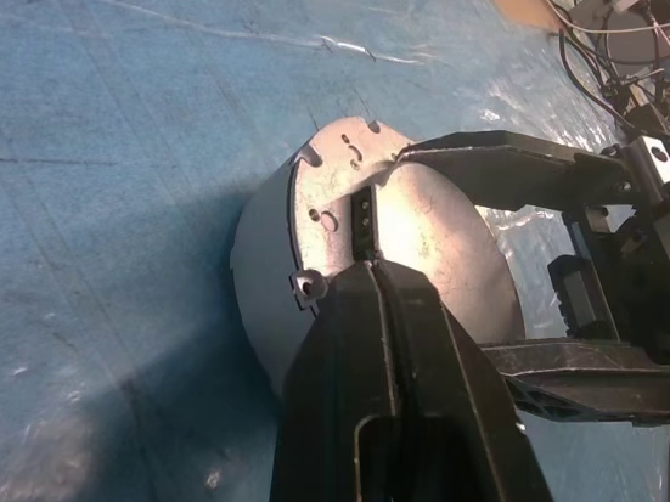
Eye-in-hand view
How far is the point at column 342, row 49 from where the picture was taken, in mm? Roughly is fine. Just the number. 229
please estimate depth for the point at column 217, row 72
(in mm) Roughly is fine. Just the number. 162
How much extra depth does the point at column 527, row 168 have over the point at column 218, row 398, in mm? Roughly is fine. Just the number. 32
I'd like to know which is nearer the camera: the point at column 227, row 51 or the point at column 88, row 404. point at column 88, row 404
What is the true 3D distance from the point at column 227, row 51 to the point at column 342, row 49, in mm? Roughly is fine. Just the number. 75
